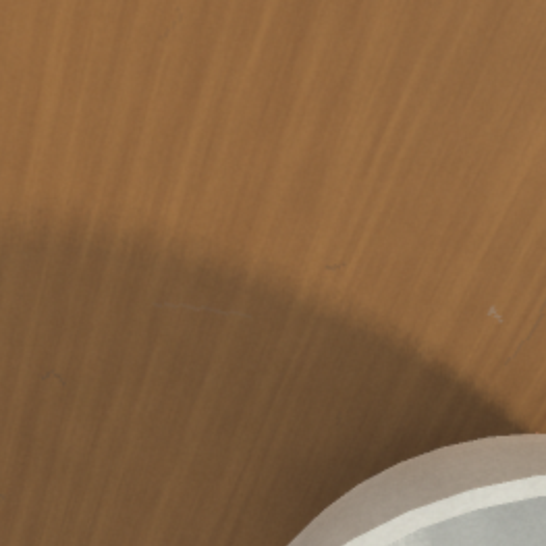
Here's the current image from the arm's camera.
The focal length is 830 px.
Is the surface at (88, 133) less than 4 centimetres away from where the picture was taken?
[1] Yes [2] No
2
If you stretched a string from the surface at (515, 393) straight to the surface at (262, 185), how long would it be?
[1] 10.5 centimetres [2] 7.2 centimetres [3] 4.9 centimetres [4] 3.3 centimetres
3
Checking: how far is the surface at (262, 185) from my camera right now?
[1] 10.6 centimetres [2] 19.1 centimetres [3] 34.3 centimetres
1
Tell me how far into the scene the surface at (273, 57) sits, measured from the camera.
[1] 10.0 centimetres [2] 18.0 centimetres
1
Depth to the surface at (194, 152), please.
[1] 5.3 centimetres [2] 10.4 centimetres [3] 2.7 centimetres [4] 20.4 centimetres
2
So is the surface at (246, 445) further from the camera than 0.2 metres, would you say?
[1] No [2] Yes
1
